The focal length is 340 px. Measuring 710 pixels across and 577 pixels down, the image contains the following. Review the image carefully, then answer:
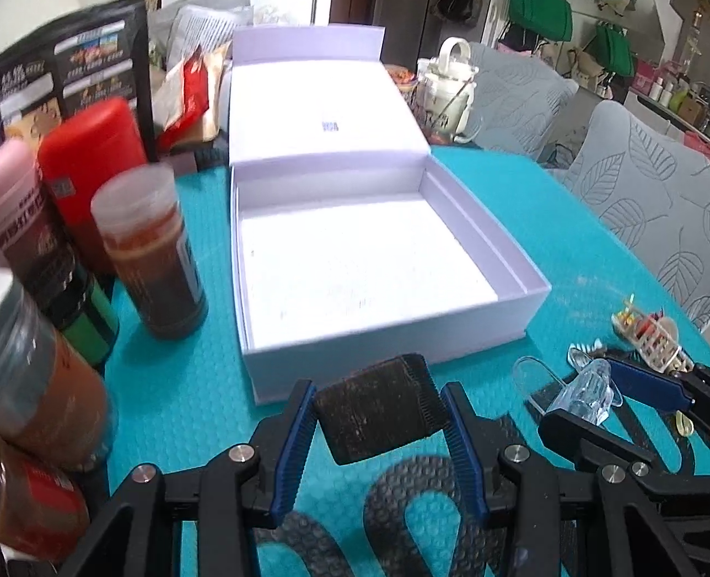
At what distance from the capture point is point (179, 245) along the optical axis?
0.20 meters

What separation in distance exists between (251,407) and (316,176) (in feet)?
0.80

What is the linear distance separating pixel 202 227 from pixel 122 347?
15.1 cm

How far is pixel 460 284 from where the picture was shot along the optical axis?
11.69 inches

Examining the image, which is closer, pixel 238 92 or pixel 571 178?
pixel 238 92

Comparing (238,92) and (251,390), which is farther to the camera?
(238,92)

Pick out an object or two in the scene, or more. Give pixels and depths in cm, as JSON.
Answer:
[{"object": "lavender box", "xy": [377, 258], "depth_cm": 31.1}]

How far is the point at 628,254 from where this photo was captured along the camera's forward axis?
1.211 ft

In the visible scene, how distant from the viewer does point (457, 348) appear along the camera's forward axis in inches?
9.33

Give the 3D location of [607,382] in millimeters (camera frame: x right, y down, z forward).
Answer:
(120, 44, 123)

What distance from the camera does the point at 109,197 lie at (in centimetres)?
16.2

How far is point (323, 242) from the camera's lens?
12.61 inches

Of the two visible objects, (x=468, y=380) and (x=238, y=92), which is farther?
(x=238, y=92)

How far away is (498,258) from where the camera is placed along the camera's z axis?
282 millimetres

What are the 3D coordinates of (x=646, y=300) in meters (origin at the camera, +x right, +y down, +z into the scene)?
(0.370, 0.011, 0.312)

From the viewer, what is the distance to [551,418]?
109 millimetres

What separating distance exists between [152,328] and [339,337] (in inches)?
5.83

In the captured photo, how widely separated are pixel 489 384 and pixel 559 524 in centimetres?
19.5
